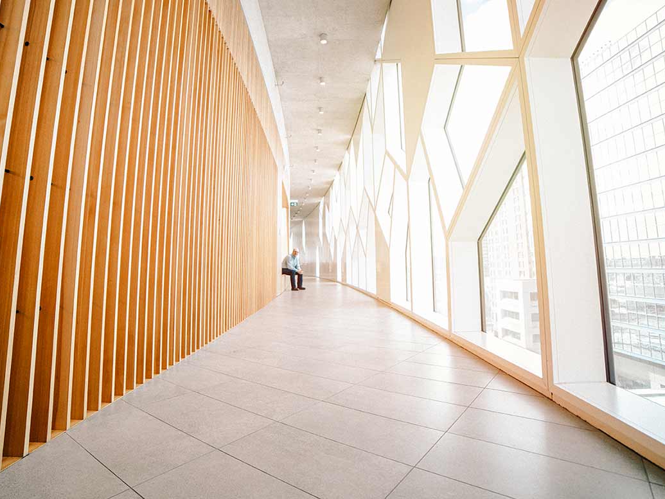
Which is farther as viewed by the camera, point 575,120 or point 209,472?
point 575,120

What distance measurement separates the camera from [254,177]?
4.85 meters

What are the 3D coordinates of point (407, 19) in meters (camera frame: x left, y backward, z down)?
(-0.91, -4.05, -2.81)

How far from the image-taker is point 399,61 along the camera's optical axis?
454 cm

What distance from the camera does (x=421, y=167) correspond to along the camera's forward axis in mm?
4025

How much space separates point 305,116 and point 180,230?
7003 mm

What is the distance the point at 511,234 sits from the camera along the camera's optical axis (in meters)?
2.72

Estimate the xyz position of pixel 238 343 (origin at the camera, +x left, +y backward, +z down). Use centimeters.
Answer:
(86, -294, 85)

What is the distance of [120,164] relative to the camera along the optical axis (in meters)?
1.77

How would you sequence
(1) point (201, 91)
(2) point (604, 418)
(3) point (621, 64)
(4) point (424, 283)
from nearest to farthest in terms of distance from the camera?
(2) point (604, 418)
(3) point (621, 64)
(1) point (201, 91)
(4) point (424, 283)

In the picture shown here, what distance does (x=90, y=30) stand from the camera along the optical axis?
59.3 inches

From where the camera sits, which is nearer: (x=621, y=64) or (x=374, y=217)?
(x=621, y=64)

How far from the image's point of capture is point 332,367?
7.20 ft

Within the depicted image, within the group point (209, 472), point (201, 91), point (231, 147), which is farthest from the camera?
point (231, 147)

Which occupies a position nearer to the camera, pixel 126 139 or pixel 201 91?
pixel 126 139

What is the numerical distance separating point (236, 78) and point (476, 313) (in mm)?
3666

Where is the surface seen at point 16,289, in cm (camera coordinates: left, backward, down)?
(113, -112, 14)

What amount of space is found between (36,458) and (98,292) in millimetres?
733

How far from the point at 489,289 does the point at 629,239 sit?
1.46 m

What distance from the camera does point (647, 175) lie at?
157cm

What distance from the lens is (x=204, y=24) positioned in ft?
9.32

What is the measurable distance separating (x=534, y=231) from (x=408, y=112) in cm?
281

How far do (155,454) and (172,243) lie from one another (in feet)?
4.93
